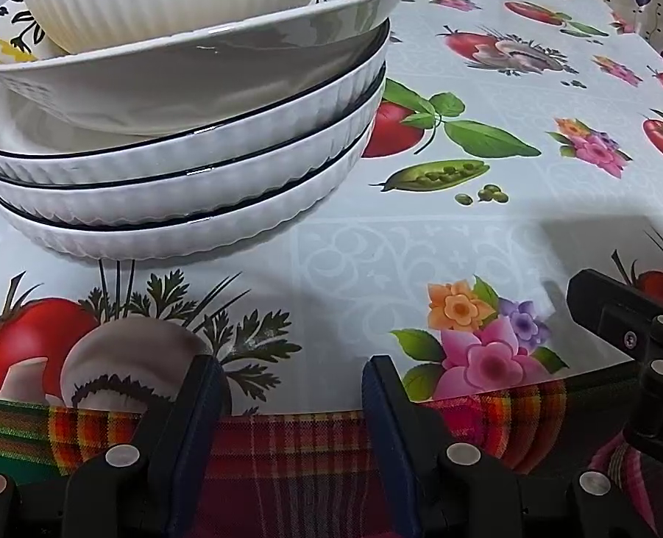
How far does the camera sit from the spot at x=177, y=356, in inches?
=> around 5.2 inches
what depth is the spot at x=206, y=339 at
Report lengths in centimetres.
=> around 13.7 centimetres
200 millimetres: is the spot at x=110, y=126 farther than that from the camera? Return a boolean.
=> false
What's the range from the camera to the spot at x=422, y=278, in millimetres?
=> around 159 millimetres
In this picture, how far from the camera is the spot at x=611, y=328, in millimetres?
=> around 126 millimetres
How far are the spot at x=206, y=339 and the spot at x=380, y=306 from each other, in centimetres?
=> around 5.8 centimetres
